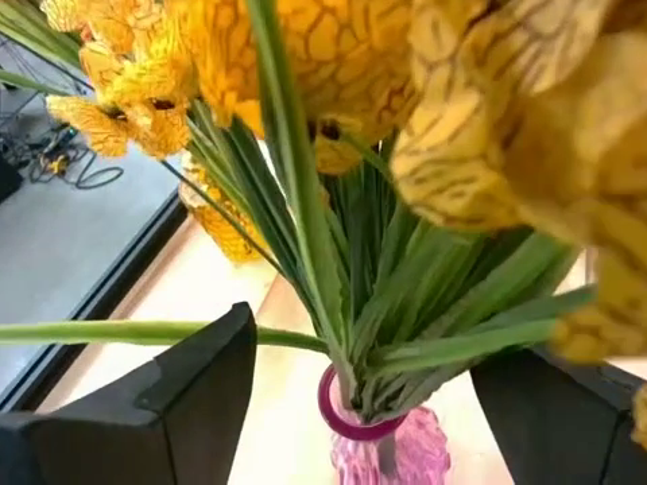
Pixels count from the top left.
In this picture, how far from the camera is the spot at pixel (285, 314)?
13.4 in
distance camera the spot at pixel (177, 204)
17.4 in
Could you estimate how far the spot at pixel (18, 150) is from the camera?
102.8 in
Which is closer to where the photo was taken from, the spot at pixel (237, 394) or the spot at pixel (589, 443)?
the spot at pixel (589, 443)
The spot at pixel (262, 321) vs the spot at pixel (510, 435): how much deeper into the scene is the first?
10.1 in
